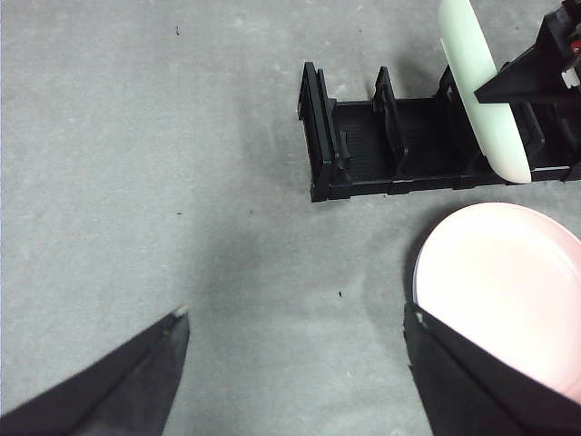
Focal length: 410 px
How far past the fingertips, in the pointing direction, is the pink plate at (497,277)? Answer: Roughly 26.8cm ahead of the tips.
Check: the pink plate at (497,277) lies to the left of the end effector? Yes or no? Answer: no
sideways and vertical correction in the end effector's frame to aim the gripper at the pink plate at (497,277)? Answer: You'd move 20.1cm right and 13.2cm down.
